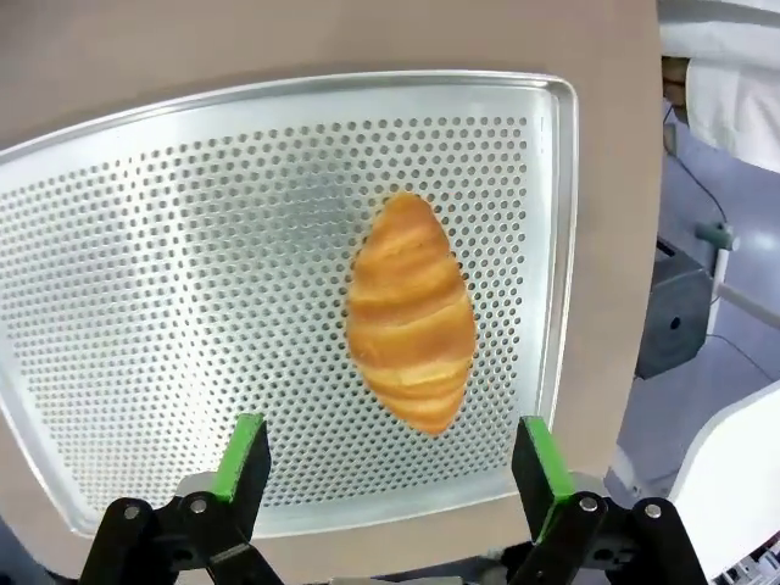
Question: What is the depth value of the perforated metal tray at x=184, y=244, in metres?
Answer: Approx. 0.225 m

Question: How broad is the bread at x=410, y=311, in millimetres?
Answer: Approx. 67 mm

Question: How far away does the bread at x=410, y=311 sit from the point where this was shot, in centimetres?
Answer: Approx. 21.6 cm

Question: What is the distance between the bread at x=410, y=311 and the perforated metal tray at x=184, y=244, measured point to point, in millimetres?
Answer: Approx. 129 mm

